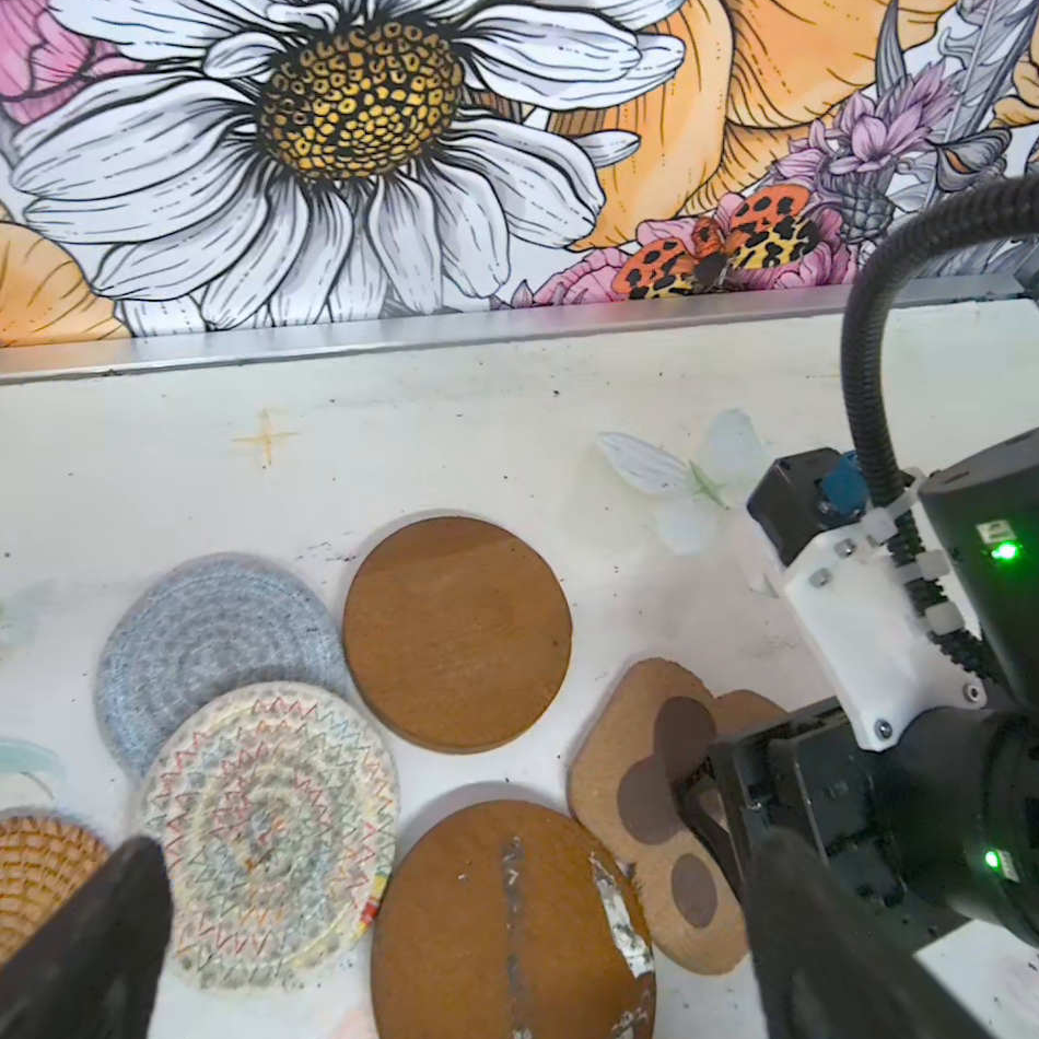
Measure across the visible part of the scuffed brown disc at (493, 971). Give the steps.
Actual span: about 10.9 cm
Edge pixels: (372, 971), (652, 971)
Apparent span = 652 - 372 = 280 px
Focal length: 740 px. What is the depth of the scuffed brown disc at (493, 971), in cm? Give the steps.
Depth = focal length * actual span / apparent span = 740 * 10.9 / 280 = 28.8 cm
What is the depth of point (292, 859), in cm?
29.5
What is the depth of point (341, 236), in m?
0.43
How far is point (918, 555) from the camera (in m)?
0.23
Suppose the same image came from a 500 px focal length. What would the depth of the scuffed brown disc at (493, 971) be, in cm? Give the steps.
Depth = focal length * actual span / apparent span = 500 * 10.9 / 280 = 19.5 cm
